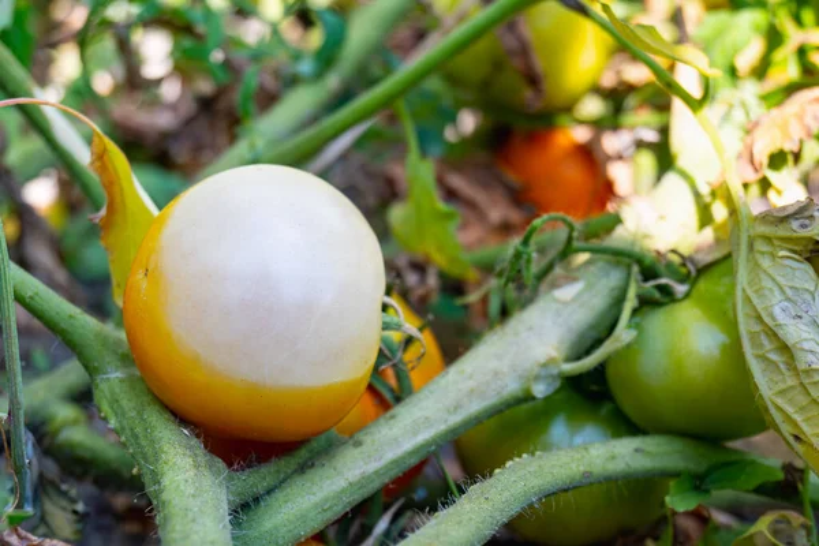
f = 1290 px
The tomato leaf at <427, 214>: how wide? No need to be exact. Say it as you would aloud.

two centimetres

What's the real length of the tomato leaf at <427, 214>, longest dimension? No need to be exact. Say it as you would aloud.

six centimetres

I'm trying to figure out if the green tomato at <688, 366> or the yellowing tomato at <257, 305> is closer to the camera. Which?

the yellowing tomato

Before I do anything, I need to know how wide the green tomato at <688, 366> is. No need to be exact. Say it as you would aloud.

four centimetres

Now determine: the tomato leaf at <427, 214> or the yellow wilted leaf at <120, 210>, which is farther from the camera?

the tomato leaf

the yellowing tomato at <257, 305>, width
No need to be exact. Say it as you would aloud.

six centimetres

Report the depth value at the thick green stem at <139, 423>. No need to be exact. Say it as you would aloud.

thirty-one centimetres

Does the yellow wilted leaf at <120, 210> stretch wider than 2.7 centimetres? Write 1 for yes and 0 for no.

0

